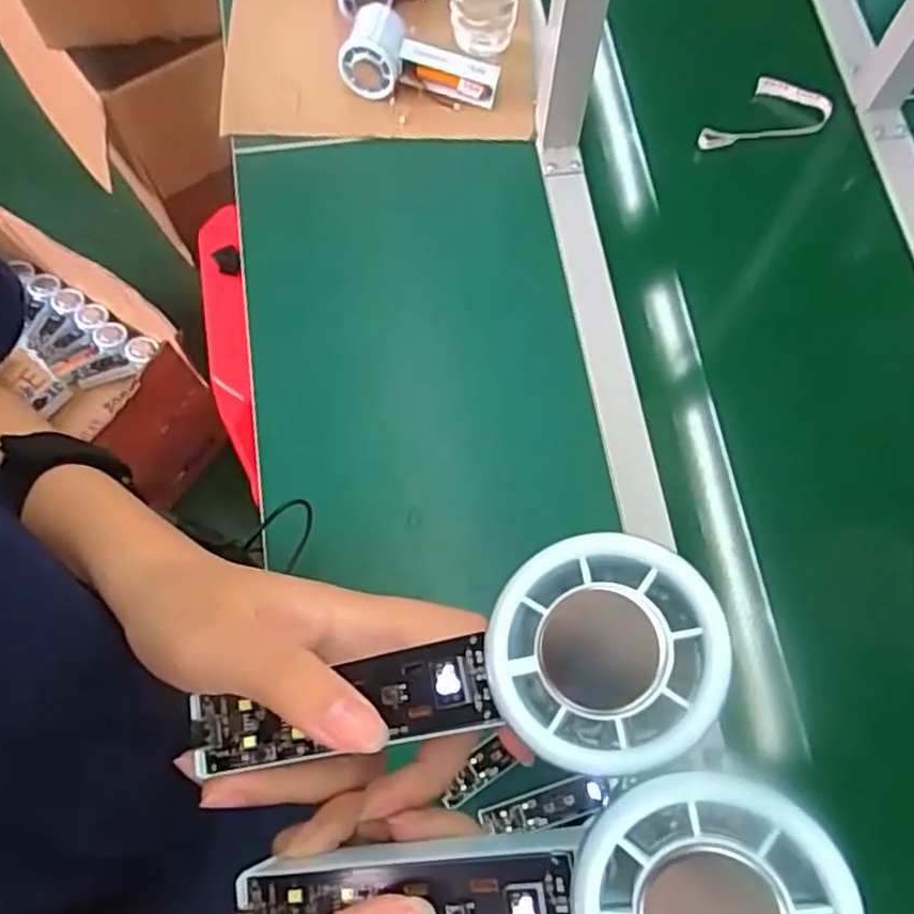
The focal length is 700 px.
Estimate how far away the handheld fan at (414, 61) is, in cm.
68.3
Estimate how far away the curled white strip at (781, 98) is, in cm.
70.7
